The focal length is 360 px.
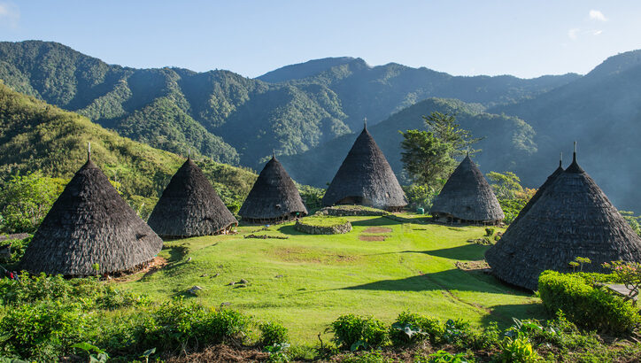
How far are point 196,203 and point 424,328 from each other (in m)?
16.2

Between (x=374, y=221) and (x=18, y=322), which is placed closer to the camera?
(x=18, y=322)

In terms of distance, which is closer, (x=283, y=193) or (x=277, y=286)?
(x=277, y=286)

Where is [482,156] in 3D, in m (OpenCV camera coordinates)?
(28.16, -4.40, 63.41)

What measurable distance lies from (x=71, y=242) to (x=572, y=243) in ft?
54.9

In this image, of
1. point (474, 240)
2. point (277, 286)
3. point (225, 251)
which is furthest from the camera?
point (474, 240)

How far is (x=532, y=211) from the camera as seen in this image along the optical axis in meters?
12.8

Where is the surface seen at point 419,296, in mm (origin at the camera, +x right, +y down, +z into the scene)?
(2715, 3153, 10008)

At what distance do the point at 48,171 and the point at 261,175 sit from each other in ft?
83.9

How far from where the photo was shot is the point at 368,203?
91.2 ft

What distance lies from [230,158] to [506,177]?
5585cm

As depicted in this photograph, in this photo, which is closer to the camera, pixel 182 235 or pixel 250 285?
pixel 250 285

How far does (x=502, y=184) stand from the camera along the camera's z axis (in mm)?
39688

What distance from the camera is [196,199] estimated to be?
66.4 ft

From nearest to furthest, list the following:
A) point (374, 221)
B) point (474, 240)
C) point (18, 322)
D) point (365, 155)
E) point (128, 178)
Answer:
point (18, 322)
point (474, 240)
point (374, 221)
point (365, 155)
point (128, 178)

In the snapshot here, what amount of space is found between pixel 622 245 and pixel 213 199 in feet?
60.2

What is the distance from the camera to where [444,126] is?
43656mm

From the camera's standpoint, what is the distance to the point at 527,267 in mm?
11547

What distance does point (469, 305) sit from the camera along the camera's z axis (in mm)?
9289

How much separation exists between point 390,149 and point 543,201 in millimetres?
60003

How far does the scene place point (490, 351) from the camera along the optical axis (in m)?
6.34

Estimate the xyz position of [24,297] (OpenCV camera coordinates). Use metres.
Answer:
(-7.62, 2.97, 9.37)

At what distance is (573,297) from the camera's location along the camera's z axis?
25.3 ft
